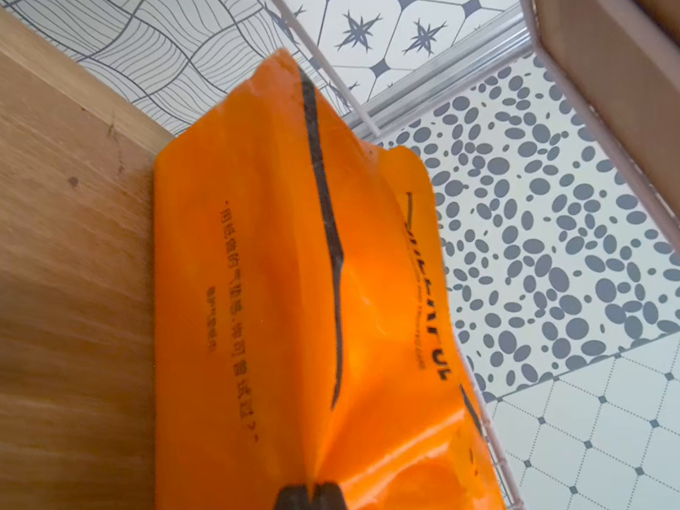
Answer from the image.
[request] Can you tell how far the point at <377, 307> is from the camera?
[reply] 116 millimetres
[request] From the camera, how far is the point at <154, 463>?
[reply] 123 millimetres
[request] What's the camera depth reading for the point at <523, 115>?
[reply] 544 millimetres
